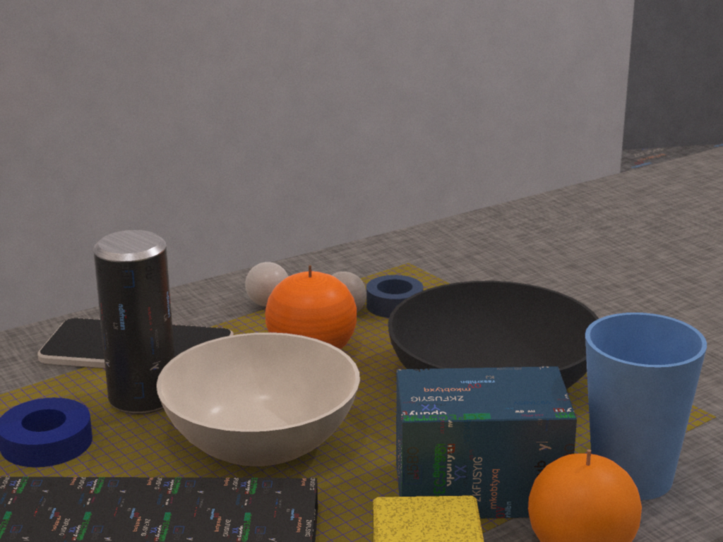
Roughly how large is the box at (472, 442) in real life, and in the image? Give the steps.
Physical span ≈ 11.5 cm
Opposite edges: (396, 444), (575, 441)
Span in pixels = √((575 − 396)² + (444 − 441)²) = 179 px
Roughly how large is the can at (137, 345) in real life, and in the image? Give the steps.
Physical span ≈ 14.0 cm
Opposite edges: (128, 230), (143, 413)
Span in pixels = √((143 − 128)² + (413 − 230)²) = 184 px
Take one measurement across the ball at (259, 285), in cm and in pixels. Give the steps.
Physical span ≈ 3.7 cm
Opposite edges: (250, 298), (275, 264)
Span in pixels = √((275 − 250)² + (298 − 264)²) = 42 px
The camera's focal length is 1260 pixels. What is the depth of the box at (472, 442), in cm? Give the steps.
Distance = focal length × physical span ÷ span in pixels = 1260 × 11.5 ÷ 179 = 80.9 cm
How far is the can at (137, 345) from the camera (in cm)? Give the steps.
Distance = focal length × physical span ÷ span in pixels = 1260 × 14.0 ÷ 184 = 95.9 cm
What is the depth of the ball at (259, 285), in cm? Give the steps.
Distance = focal length × physical span ÷ span in pixels = 1260 × 3.7 ÷ 42 = 111.0 cm
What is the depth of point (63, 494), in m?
0.824
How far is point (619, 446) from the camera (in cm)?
84.1
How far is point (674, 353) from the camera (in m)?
0.868
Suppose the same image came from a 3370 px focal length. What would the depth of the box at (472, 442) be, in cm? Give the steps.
Distance = focal length × physical span ÷ span in pixels = 3370 × 11.5 ÷ 179 = 216.5 cm
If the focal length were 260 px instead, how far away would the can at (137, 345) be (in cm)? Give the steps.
Distance = focal length × physical span ÷ span in pixels = 260 × 14.0 ÷ 184 = 19.8 cm
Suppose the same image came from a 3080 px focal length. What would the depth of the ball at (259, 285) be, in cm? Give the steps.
Distance = focal length × physical span ÷ span in pixels = 3080 × 3.7 ÷ 42 = 271.3 cm
